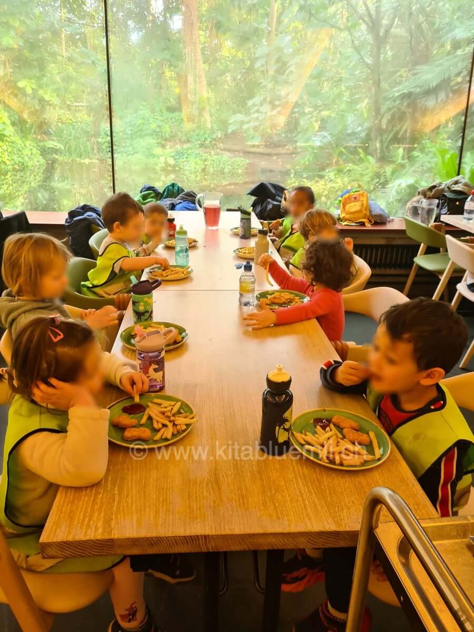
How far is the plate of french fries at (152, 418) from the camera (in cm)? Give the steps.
Opposite edges: (109, 421), (195, 421)
Actual size ≈ 19.4 cm
Size in the image = 195 - 109 = 86 px
Focal length ≈ 510 px
Depth = focal length * actual size / size in the image = 510 * 19.4 / 86 = 115.0 cm
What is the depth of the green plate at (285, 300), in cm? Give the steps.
Opposite edges: (257, 302), (306, 296)
Actual size ≈ 19.5 cm
Size in the image = sqrt((306 - 257)^2 + (302 - 296)^2) = 49 px
Depth = focal length * actual size / size in the image = 510 * 19.5 / 49 = 203.0 cm
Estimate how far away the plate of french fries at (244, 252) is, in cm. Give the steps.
Opposite edges: (234, 253), (254, 253)
Actual size ≈ 10.9 cm
Size in the image = 254 - 234 = 20 px
Depth = focal length * actual size / size in the image = 510 * 10.9 / 20 = 277.9 cm
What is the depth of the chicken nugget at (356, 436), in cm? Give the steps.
Opposite edges: (342, 433), (370, 441)
Actual size ≈ 6.3 cm
Size in the image = sqrt((370 - 342)^2 + (441 - 433)^2) = 29 px
Depth = focal length * actual size / size in the image = 510 * 6.3 / 29 = 110.8 cm
